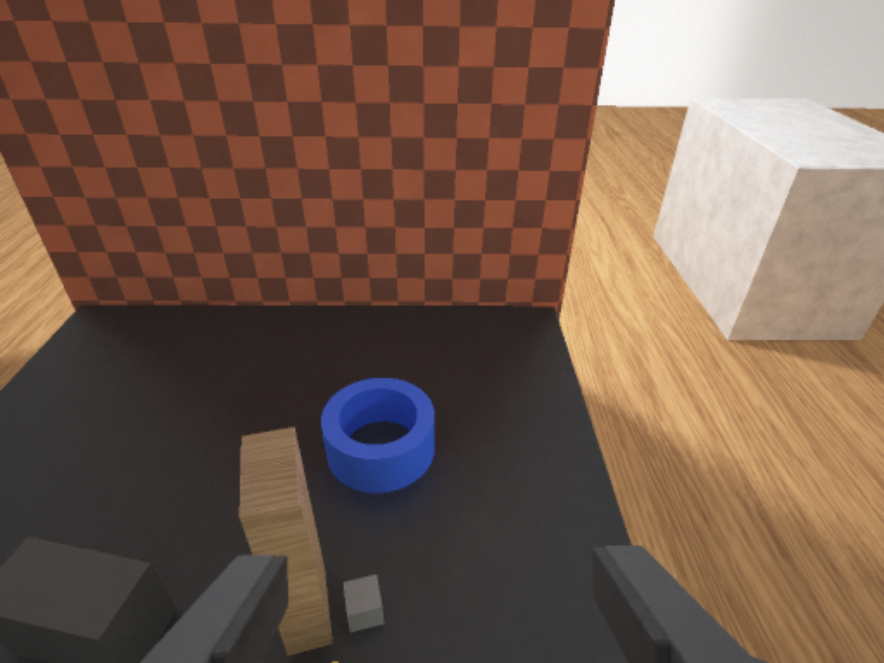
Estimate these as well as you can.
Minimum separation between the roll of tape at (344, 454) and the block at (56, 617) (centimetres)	16.4
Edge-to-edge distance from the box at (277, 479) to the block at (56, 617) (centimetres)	8.2
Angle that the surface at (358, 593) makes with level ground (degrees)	0
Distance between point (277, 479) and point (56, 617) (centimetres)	18.8
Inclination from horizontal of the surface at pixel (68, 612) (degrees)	0
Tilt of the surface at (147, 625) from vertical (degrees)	0
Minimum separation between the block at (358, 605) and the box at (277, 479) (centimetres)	1.3
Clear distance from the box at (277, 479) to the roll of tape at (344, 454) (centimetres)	8.1
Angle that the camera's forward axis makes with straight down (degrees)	53
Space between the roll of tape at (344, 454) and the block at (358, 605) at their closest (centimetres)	9.5
